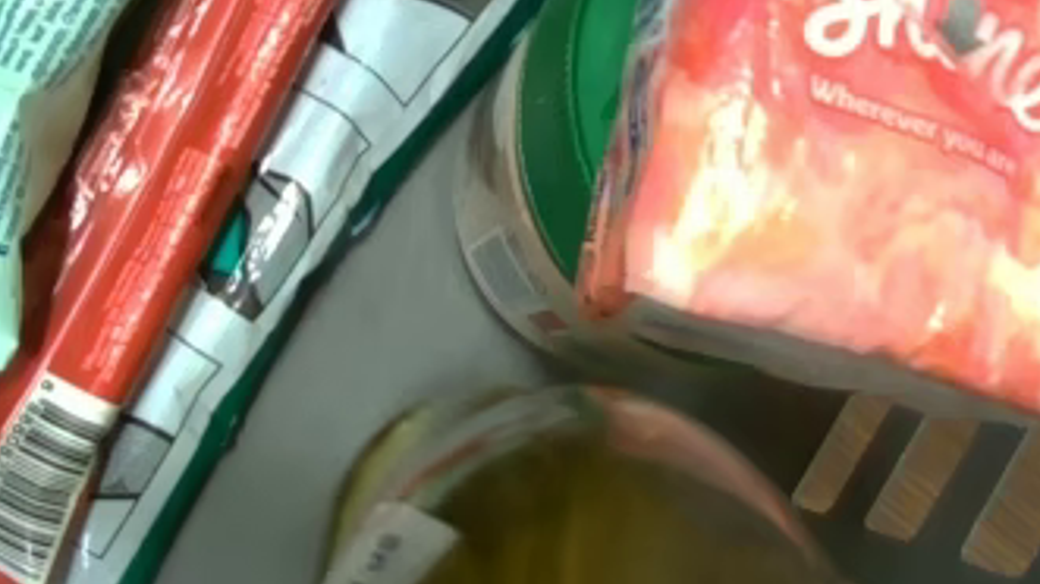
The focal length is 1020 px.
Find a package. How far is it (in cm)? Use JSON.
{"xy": [878, 164], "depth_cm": 9.8}
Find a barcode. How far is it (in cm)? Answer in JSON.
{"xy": [39, 472], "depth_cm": 16.2}
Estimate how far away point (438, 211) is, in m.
0.197
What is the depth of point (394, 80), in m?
0.180
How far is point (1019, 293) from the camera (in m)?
0.101
